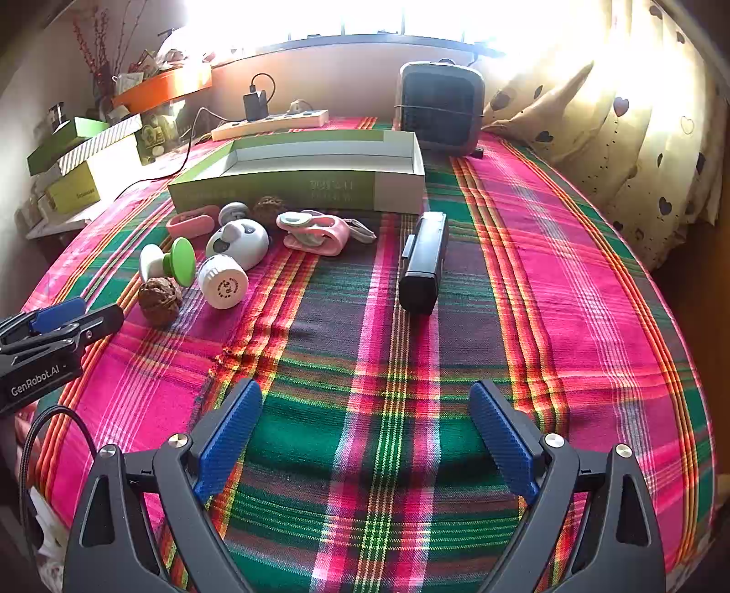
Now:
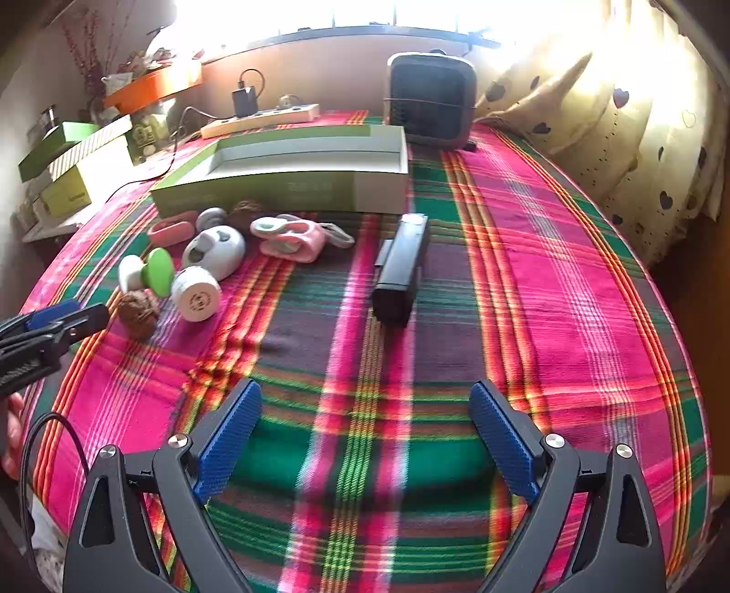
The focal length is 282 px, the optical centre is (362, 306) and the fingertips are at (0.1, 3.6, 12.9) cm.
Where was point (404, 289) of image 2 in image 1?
[432, 277]
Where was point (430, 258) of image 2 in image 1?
[448, 254]
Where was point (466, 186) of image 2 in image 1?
[476, 190]
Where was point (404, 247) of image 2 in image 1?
[427, 240]
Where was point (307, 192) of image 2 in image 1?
[328, 191]
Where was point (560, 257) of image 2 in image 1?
[566, 256]
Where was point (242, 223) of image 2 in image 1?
[265, 218]
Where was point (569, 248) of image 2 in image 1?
[574, 248]
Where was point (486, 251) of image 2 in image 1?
[498, 249]
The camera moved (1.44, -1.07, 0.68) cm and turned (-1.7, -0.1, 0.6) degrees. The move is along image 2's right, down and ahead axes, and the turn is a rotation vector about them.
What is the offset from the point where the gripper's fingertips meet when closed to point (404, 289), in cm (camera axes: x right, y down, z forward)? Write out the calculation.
Match in image 1: (432, 277)
Lens distortion: too large to triangulate
Depth by eye: about 12.3 cm
Right of the camera = (x - centre x) * depth / focal length = (404 - 362) * 12.3 / 282 = 1.8 cm
Down from the camera = (y - centre y) * depth / focal length = (289 - 306) * 12.3 / 282 = -0.7 cm
From the fingertips = (right, down, depth) - fingertips = (1.8, -0.7, 12.3) - (0.1, 3.6, 12.9) = (1.7, -4.3, -0.6) cm
Between the fingers? no
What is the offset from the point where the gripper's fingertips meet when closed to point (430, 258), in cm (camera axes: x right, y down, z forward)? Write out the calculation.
Match in image 1: (448, 254)
Lens distortion: too large to triangulate
Depth by eye: about 17.4 cm
Right of the camera = (x - centre x) * depth / focal length = (430 - 362) * 17.4 / 282 = 4.2 cm
Down from the camera = (y - centre y) * depth / focal length = (258 - 306) * 17.4 / 282 = -3.0 cm
From the fingertips = (right, down, depth) - fingertips = (4.2, -3.0, 17.4) - (0.1, 3.6, 12.9) = (4.1, -6.6, 4.5) cm
Between the fingers? no
